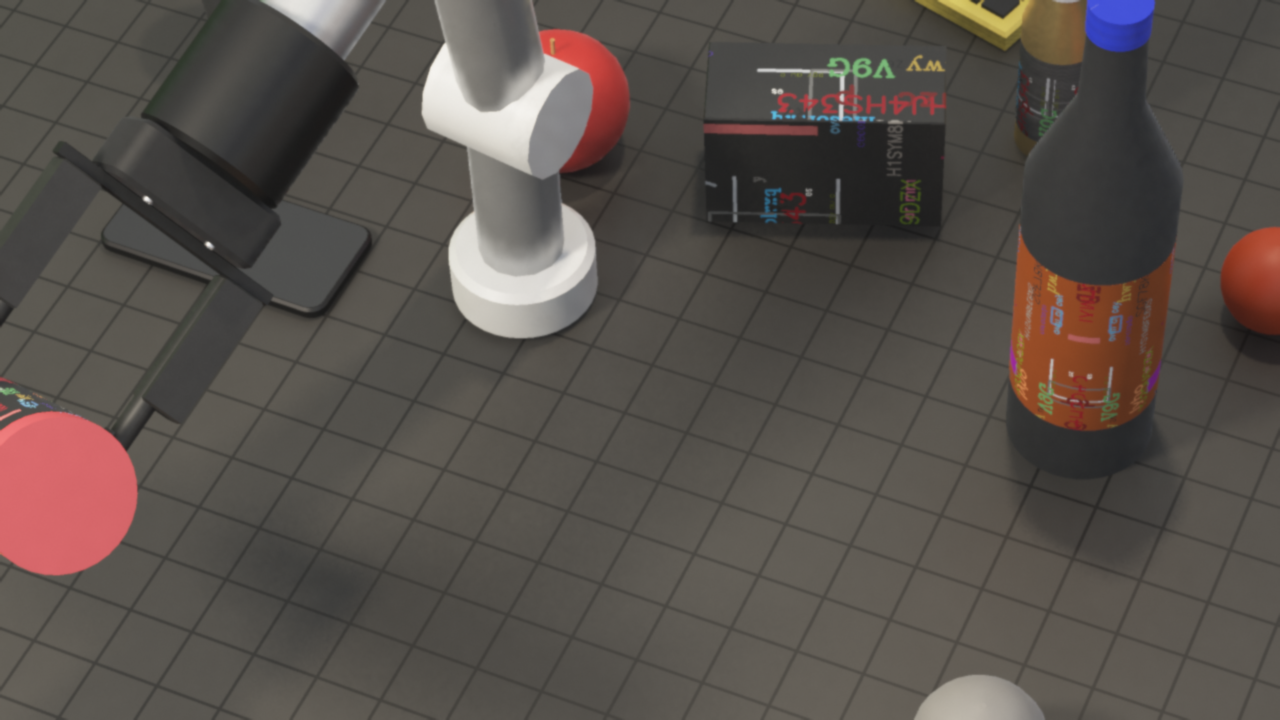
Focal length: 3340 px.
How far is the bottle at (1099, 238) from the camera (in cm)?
160.6
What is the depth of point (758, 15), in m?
1.947
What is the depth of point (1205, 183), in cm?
184.7
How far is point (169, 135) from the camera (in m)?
1.418
